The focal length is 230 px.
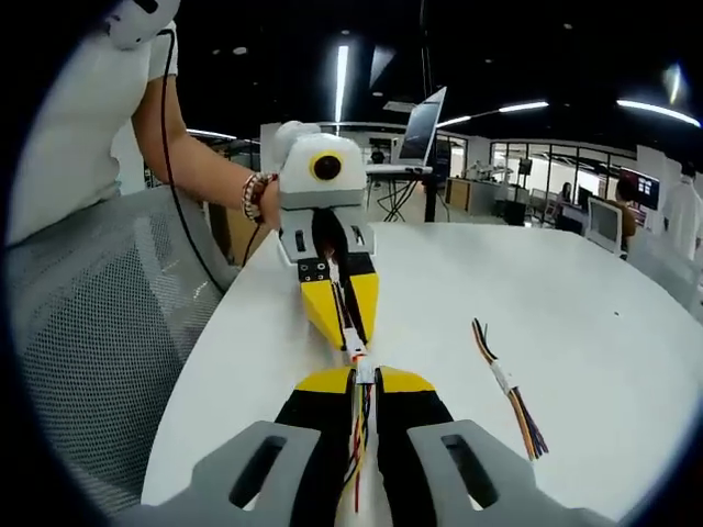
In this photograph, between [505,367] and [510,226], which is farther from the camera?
[510,226]

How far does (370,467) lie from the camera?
0.333 ft

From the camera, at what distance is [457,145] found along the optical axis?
17.272 ft

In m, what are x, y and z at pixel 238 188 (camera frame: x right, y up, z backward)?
(-0.159, 0.105, -0.263)

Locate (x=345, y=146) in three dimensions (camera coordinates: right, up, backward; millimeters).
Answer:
(-12, 99, -171)

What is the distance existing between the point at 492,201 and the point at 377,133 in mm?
3372

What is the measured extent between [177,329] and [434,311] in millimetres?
295

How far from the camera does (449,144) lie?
5181mm

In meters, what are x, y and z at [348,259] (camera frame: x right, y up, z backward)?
(-0.009, 0.006, -0.174)

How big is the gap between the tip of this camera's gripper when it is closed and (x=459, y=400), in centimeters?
8.0

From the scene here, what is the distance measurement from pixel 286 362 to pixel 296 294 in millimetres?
112

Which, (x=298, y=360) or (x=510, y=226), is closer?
(x=298, y=360)

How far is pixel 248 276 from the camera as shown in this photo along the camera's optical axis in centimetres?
32.3

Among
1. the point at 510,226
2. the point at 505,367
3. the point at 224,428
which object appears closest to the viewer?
the point at 224,428

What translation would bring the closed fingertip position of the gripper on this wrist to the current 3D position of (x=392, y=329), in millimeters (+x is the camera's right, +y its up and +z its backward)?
(21, -7, -98)

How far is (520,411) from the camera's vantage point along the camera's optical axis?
0.120 metres

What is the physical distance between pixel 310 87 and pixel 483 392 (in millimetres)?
5121

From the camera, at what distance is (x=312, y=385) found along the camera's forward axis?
89mm

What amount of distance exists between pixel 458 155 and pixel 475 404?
6.596 metres

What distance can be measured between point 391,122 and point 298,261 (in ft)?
20.825

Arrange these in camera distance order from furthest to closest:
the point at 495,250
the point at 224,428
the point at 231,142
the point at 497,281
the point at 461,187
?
1. the point at 231,142
2. the point at 461,187
3. the point at 495,250
4. the point at 497,281
5. the point at 224,428

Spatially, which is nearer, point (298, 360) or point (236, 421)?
point (236, 421)

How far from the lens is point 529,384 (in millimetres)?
144

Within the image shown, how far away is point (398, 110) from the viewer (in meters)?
4.684

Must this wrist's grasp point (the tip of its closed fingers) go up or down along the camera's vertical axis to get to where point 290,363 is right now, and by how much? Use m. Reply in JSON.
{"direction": "down", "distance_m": 0.027}

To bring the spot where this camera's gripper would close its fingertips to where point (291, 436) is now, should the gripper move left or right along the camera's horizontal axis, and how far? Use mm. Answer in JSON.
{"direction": "left", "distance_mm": 31}

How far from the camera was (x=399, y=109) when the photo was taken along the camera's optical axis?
459.4cm
